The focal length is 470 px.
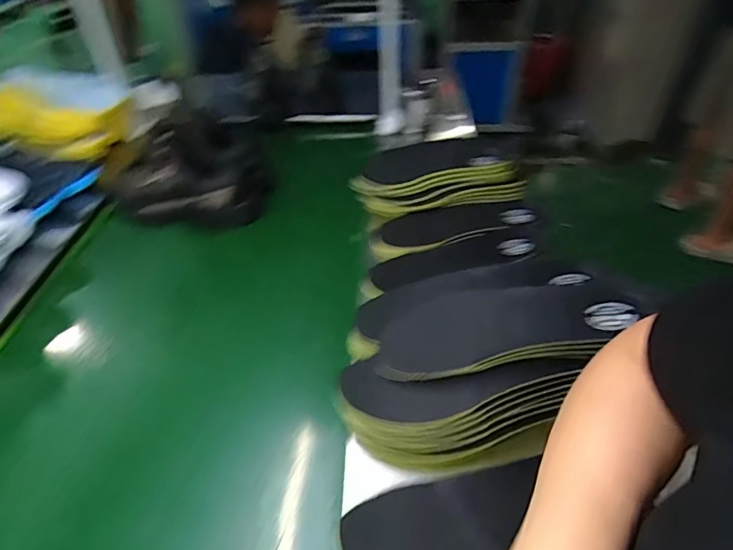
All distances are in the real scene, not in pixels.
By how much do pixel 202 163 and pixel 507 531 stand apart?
791 mm

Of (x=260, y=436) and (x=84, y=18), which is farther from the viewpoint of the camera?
(x=84, y=18)

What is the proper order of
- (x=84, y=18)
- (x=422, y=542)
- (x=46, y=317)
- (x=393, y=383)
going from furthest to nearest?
1. (x=84, y=18)
2. (x=46, y=317)
3. (x=393, y=383)
4. (x=422, y=542)

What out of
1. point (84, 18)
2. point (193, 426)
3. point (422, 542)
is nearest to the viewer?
point (422, 542)

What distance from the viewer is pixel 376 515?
480 mm

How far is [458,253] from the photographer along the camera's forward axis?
29.78 inches

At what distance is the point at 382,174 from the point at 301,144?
23.0 centimetres

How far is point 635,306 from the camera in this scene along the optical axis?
1.600 ft

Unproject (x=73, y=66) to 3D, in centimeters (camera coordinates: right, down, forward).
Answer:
(-87.2, -62.3, 139.4)

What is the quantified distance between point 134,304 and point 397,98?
72.8 cm

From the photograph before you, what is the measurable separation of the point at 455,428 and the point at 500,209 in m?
0.476

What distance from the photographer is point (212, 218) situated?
3.053 feet

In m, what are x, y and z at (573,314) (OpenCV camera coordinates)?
(0.218, 0.042, 0.493)

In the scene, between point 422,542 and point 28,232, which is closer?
point 422,542

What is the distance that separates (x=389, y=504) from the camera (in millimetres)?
485

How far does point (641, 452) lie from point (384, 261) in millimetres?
537

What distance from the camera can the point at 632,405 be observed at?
285 mm

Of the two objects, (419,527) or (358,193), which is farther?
(358,193)

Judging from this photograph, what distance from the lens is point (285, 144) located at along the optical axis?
4.073 feet

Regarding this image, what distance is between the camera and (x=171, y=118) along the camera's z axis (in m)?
1.286

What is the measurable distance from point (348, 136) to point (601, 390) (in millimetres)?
1061

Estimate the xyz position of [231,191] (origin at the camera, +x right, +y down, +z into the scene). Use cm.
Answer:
(-26.2, -16.3, 91.0)

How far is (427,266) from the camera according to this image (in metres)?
0.747
